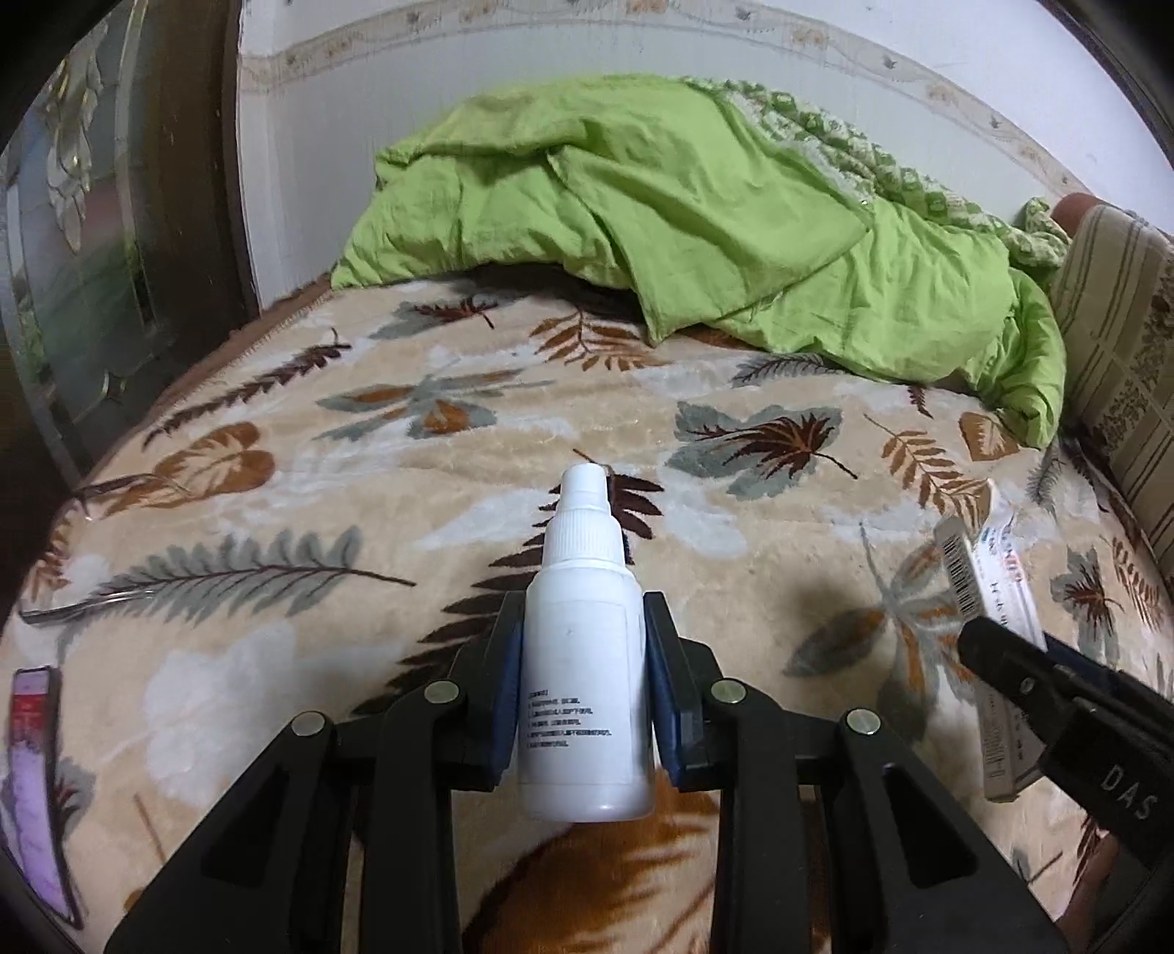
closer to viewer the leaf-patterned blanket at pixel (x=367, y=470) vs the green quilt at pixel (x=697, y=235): leaf-patterned blanket
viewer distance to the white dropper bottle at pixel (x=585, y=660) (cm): 8.9
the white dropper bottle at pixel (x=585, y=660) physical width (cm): 2.8
